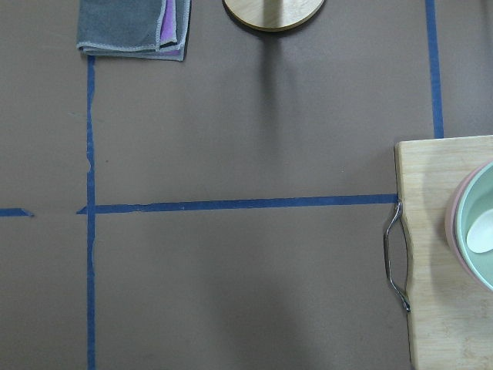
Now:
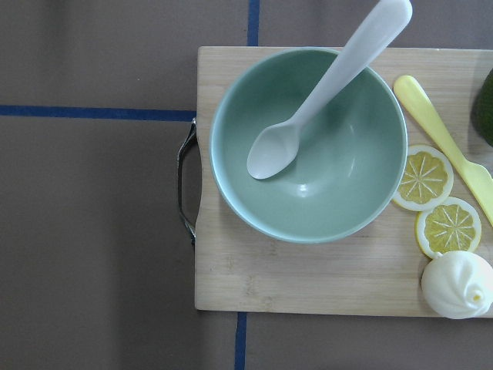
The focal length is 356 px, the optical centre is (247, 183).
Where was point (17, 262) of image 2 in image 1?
[245, 335]
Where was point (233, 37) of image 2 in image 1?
[422, 130]
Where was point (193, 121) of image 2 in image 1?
[398, 203]
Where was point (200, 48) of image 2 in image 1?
[399, 143]
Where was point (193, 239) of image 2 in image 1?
[406, 307]
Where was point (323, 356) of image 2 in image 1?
out of view
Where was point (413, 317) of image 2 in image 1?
out of view
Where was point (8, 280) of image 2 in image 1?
[238, 351]
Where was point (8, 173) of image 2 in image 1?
[235, 257]
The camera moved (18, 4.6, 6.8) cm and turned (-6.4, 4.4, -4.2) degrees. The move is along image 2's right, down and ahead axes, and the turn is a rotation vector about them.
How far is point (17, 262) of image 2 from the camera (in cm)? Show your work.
Same point in image 1: (245, 335)
Lens distortion: small
Corrected for the turn = (245, 335) rotated by (6.4, -4.4, 4.2) degrees = (209, 289)
Disparity in x = 209 − 17 = 192 px
Pixels from centre = 209 − 247 = -38 px
Depth = (focal length × move right − pixels from centre × move ahead) / disparity = (356 × 18 − (-38) × 6.8) / 192 = (6408 − (-258.4)) / 192 = 6666.4 / 192 = 34.7 cm
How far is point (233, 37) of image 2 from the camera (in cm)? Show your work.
Same point in image 1: (422, 130)
Lens distortion: small
Corrected for the turn = (422, 130) rotated by (6.4, -4.4, 4.2) degrees = (397, 103)
Disparity in x = 397 − 233 = 164 px
Pixels from centre = 397 − 247 = 150 px
Depth = (focal length × move right − pixels from centre × move ahead) / disparity = (356 × 18 − 150 × 6.8) / 164 = (6408 − 1020) / 164 = 5388 / 164 = 32.9 cm
